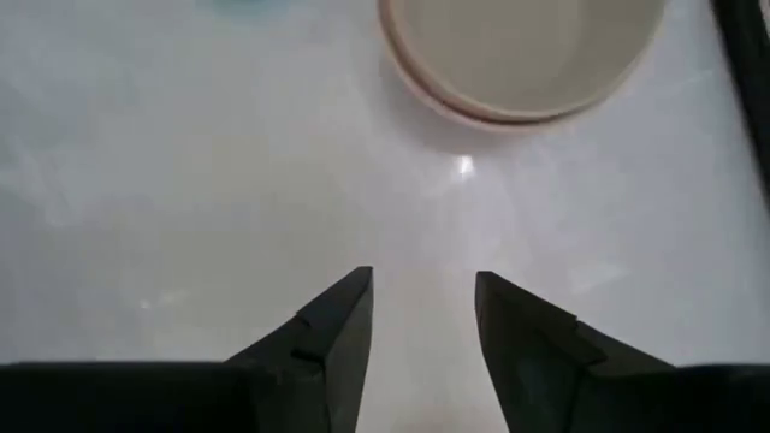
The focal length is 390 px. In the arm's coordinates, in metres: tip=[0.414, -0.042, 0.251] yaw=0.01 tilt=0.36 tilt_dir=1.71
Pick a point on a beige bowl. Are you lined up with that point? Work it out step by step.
Beige bowl: pixel (517, 60)
Going straight down, the gripper lands at: (411, 239)
Error right in the picture ≈ 0.075 m
Error up in the picture ≈ 0.132 m
Picture right, in the arm's axes = (cos(yaw), sin(yaw)) = (cos(0.01), sin(0.01)) = (1.000, 0.010)
Picture up, in the arm's axes = (-sin(yaw), cos(yaw)) = (-0.010, 1.000)
Move = error right × picture right + error up × picture up = 0.075 × (1.000, 0.010) + 0.132 × (-0.010, 1.000) = (0.074, 0.133) m
Target = tip + move = (0.414, -0.042) + (0.074, 0.133) = (0.488, 0.091) m
Length of the move = √(0.074² + 0.133²) = 0.152 m
Lined up (within 0.02 m)? 0.152 ≥ 0.02, so no
